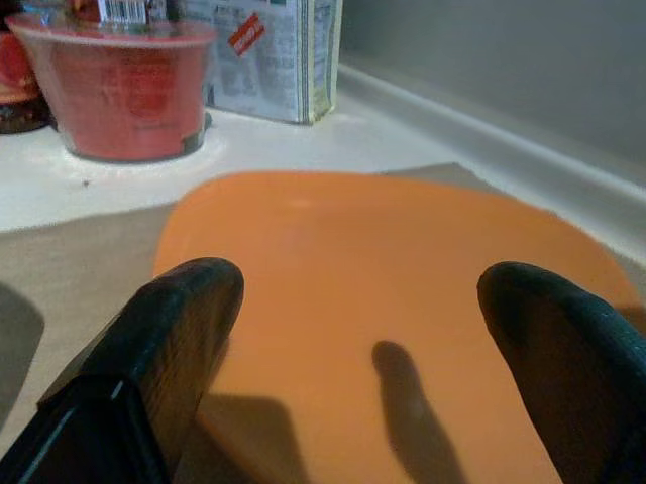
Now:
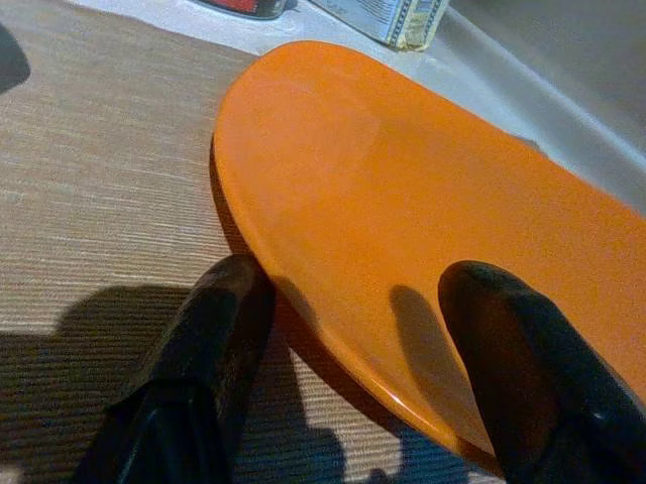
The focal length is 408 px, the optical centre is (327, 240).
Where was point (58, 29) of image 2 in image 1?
[43, 260]
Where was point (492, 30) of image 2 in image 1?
[382, 74]
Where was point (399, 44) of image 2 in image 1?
[311, 118]
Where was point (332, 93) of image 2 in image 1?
[281, 208]
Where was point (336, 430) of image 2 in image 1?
out of view
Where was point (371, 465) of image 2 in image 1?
out of view
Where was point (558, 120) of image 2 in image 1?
[467, 136]
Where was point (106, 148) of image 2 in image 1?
hidden
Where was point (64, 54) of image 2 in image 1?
[60, 283]
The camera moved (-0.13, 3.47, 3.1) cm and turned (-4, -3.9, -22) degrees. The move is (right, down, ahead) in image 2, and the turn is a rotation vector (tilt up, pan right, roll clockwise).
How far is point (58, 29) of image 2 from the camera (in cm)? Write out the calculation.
Same point in image 1: (43, 260)
Lens distortion: small
Without the rotation = (43, 260) rotated by (4, 3.9, 22) degrees = (98, 133)
Shift in y = 133 - 29 = 104 px
Pixels from centre = 133 - 240 = -107 px
Depth = (focal length * move down - pixels from centre * move ahead) / shift = (408 * 3.47 - (-107) * 3.1) / 104 = (1415.76 - (-331.7)) / 104 = 1747.46 / 104 = 16.8 cm
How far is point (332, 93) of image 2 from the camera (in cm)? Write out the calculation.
Same point in image 1: (281, 208)
Lens distortion: small
Without the rotation = (281, 208) rotated by (4, 3.9, 22) degrees = (329, 170)
Shift in y = 170 - 93 = 77 px
Pixels from centre = 170 - 240 = -70 px
Depth = (focal length * move down - pixels from centre * move ahead) / shift = (408 * 3.47 - (-70) * 3.1) / 77 = (1415.76 - (-217)) / 77 = 1632.76 / 77 = 21.2 cm
